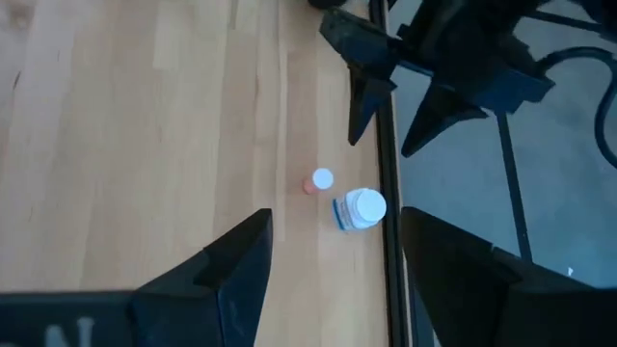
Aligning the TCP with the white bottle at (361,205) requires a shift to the right.
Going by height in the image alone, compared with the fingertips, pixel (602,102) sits higher.
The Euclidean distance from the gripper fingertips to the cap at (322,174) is 28.6 cm.
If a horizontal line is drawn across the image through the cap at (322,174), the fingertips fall below it.
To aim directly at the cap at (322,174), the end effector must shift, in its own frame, down.
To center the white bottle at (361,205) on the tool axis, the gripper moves 5.1 cm to the right and 11.4 cm down.
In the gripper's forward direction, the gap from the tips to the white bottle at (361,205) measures 24.3 cm.
